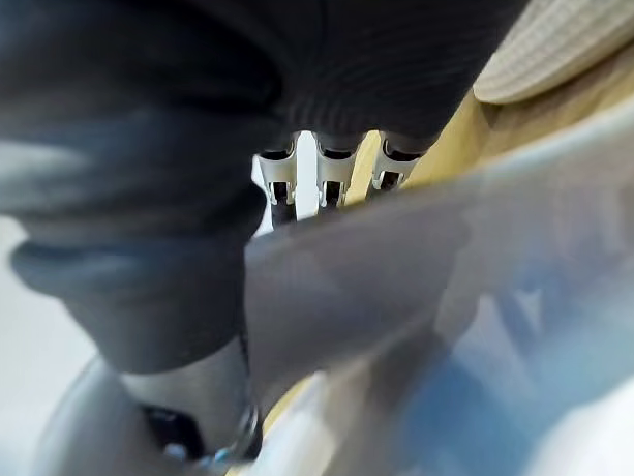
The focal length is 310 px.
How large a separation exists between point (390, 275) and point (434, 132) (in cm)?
5.8

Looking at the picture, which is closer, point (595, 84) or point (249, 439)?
point (249, 439)

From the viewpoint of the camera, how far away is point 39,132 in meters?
0.037

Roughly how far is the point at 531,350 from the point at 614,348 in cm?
2.7

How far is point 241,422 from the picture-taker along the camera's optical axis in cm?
7.4

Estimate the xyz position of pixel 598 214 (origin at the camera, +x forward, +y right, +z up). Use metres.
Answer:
(0.134, 0.117, 0.010)

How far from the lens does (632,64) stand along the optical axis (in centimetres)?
13.1

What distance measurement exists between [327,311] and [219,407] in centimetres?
5.9

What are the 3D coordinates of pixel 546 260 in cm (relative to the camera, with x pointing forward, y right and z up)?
(13.9, 10.0, -1.0)

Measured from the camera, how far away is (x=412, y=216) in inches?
4.89

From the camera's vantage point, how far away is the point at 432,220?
12.8cm

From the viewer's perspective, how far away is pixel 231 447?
0.238 feet

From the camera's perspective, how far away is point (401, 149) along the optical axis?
0.108 m

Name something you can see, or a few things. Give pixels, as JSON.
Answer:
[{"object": "ribbed beige slipper", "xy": [564, 42]}]

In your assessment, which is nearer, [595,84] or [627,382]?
[627,382]

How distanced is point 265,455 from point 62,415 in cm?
11.6

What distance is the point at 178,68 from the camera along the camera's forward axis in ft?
0.126

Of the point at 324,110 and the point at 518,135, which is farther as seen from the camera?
the point at 518,135
